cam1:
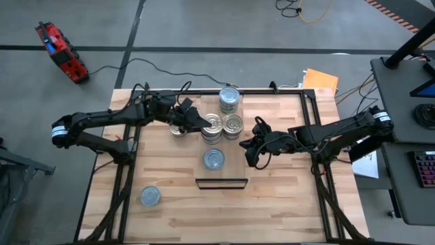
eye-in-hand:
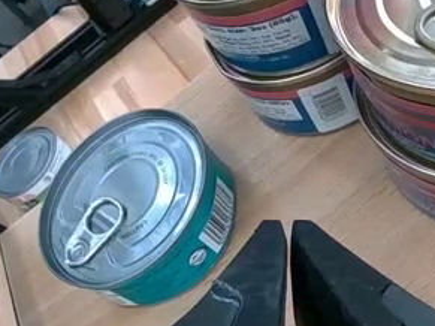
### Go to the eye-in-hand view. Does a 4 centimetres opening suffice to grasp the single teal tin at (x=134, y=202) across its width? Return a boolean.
false

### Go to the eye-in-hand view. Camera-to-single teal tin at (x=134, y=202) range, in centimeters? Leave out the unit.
20.6

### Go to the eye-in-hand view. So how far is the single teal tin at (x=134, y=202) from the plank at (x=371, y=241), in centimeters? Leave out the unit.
9.9

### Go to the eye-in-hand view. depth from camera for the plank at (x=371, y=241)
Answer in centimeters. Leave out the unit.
18.9

